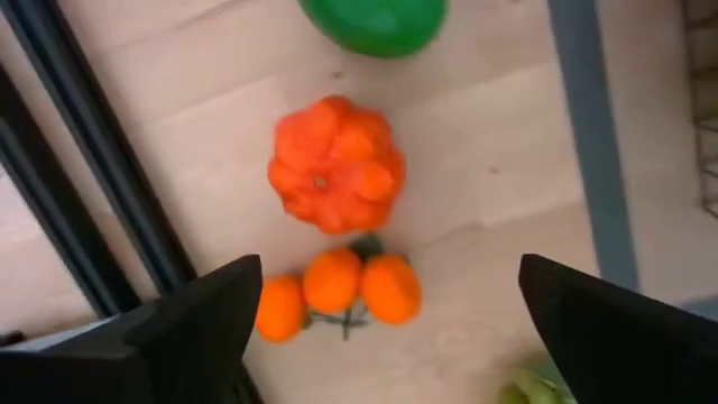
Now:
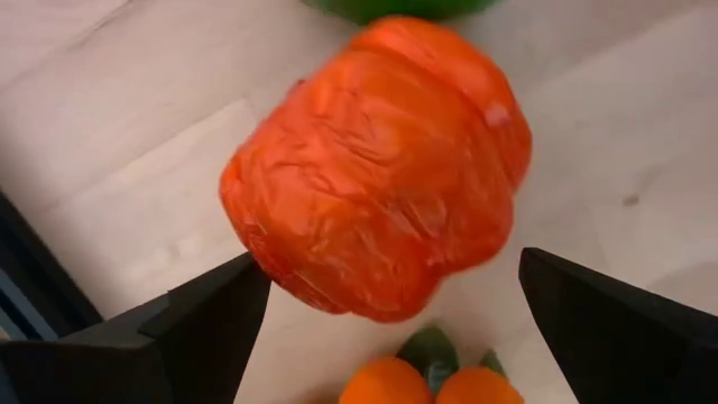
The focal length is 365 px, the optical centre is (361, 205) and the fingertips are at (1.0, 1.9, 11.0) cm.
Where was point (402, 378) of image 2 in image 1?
[348, 258]
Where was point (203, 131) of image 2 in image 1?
[249, 91]
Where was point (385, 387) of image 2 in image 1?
[337, 262]
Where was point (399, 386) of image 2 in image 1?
[346, 259]
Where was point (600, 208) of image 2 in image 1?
[477, 173]
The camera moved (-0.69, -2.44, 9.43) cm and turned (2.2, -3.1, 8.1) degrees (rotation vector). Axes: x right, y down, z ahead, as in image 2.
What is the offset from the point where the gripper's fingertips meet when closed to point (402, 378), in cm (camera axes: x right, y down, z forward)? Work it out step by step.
Same point in image 1: (348, 258)
Lens distortion: small
With the camera's turn undone = (348, 258) rotated by (-2.2, 3.1, -8.1) degrees = (376, 272)
Parallax in y = 272 - 378 = -106 px
Pixels from centre = 272 - 205 = 67 px
Depth = (focal length * move down - pixels from centre * move ahead) / parallax = (365 * (-2.44) - 67 * 9.43) / (-106) = (-890.6 - 631.81) / (-106) = -1522.41 / (-106) = 14.4 cm
Right of the camera = (x - centre x) * depth / focal length = (402 - 361) * 14.4 / 365 = 1.6 cm
Down from the camera = (y - centre y) * depth / focal length = (378 - 205) * 14.4 / 365 = 6.8 cm
Offset = (right, down, depth) - fingertips = (1.6, 6.8, 14.4) - (1.0, 1.9, 11.0) = (0.6, 4.9, 3.4) cm
Is that point where the fingertips would close? no
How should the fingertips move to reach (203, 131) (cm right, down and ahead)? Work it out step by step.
Same point in image 1: (249, 91)
Lens distortion: small
With the camera's turn undone = (249, 91) rotated by (-2.2, 3.1, -8.1) degrees = (258, 123)
Parallax in x = 258 - 203 = 55 px
Pixels from centre = 258 - 361 = -103 px
Depth = (focal length * move right - pixels from centre * move ahead) / parallax = (365 * (-0.69) - (-103) * 9.43) / 55 = (-251.85 - (-971.29)) / 55 = 719.44 / 55 = 13.1 cm
Right of the camera = (x - centre x) * depth / focal length = (203 - 361) * 13.1 / 365 = -5.7 cm
Down from the camera = (y - centre y) * depth / focal length = (131 - 205) * 13.1 / 365 = -2.7 cm
Offset = (right, down, depth) - fingertips = (-5.7, -2.7, 13.1) - (1.0, 1.9, 11.0) = (-6.7, -4.6, 2.1) cm
Is that point where the fingertips would close? no
